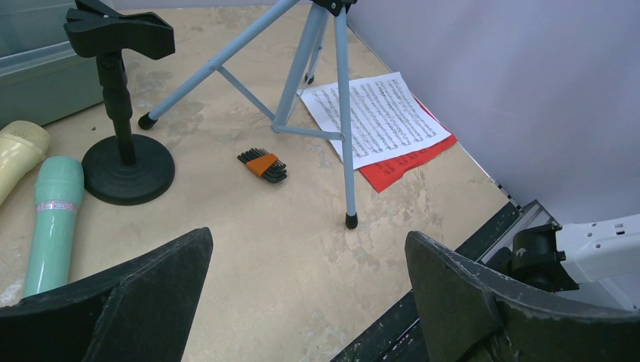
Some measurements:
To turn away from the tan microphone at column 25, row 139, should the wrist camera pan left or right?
right

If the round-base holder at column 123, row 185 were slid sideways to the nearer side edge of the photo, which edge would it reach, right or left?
left

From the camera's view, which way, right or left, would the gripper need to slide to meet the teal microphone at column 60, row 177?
left

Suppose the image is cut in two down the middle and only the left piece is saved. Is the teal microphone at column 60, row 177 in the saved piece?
yes

